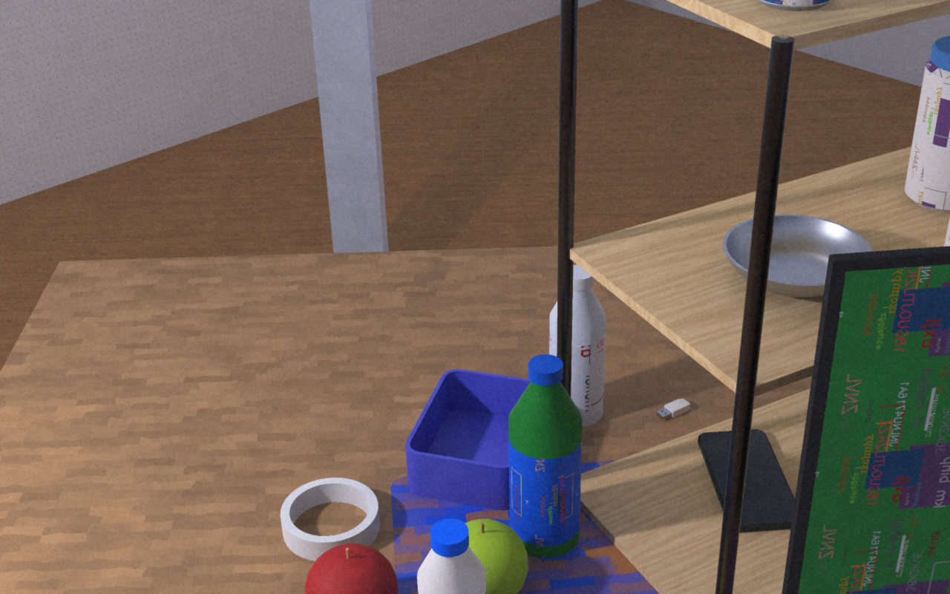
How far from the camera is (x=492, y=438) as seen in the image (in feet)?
4.319

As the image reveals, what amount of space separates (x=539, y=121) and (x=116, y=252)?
1257 mm

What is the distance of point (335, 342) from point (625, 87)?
2452 millimetres

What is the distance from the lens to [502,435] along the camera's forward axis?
132.0 cm

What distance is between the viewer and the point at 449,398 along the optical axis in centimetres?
134.9

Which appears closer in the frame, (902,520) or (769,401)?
(902,520)

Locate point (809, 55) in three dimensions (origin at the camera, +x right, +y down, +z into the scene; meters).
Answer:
(1.055, -0.763, 3.953)

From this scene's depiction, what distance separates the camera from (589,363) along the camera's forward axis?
129.3 centimetres

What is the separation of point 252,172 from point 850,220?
2.393m

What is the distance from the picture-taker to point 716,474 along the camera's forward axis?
1.235 m

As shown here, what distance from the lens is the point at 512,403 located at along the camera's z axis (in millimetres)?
1338

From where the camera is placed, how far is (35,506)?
1.247 metres

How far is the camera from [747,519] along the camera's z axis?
1.178 meters

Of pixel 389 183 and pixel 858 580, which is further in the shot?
pixel 389 183

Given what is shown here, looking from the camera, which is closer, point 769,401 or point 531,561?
point 531,561

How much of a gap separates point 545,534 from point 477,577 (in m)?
0.175

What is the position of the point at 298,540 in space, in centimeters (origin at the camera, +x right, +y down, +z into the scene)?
(-16.4, 22.6, 116.4)
